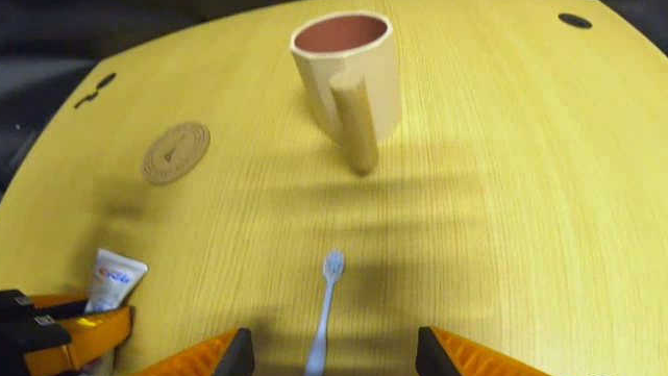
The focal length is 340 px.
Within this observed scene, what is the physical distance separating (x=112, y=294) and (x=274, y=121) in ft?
0.820

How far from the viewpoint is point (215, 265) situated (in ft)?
0.815

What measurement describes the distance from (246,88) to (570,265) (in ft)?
1.296

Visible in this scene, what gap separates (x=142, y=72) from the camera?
0.520 meters

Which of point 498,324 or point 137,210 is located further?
point 137,210

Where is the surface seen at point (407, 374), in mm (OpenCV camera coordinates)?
(46, 129, 172)

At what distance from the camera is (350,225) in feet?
0.803

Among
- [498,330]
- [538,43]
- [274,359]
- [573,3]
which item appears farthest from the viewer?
[573,3]

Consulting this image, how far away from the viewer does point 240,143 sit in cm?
32.8

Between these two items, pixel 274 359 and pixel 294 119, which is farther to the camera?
pixel 294 119

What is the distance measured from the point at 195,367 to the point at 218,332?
0.120 metres

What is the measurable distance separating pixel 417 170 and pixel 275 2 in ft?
1.551

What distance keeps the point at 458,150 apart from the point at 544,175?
3.02 inches

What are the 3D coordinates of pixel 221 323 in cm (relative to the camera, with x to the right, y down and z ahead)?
(-8.2, 11.2, 21.7)

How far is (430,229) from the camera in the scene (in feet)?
0.748

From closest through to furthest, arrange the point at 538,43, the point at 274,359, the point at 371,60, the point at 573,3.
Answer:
the point at 274,359
the point at 371,60
the point at 538,43
the point at 573,3

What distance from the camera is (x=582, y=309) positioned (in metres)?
0.163

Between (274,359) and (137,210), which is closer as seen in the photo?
(274,359)

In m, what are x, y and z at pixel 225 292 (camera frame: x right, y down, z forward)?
(-0.081, 0.089, 0.232)

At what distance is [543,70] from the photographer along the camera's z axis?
0.299 metres

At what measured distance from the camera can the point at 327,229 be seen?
0.811 feet

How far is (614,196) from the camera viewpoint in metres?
0.201

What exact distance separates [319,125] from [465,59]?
191 millimetres
